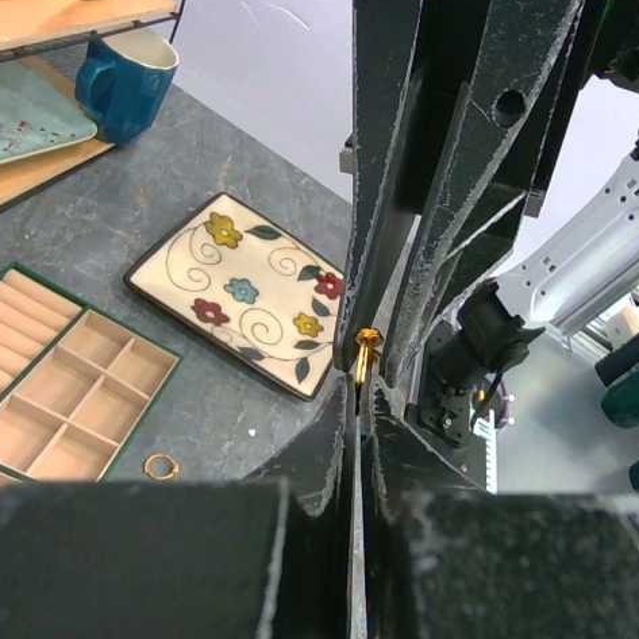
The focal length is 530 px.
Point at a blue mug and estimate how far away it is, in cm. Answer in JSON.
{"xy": [127, 72], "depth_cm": 51.3}
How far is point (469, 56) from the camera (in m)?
0.152
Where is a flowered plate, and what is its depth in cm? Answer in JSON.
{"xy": [228, 270], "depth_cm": 57.0}
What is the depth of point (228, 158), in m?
0.723
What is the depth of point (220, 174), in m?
0.690
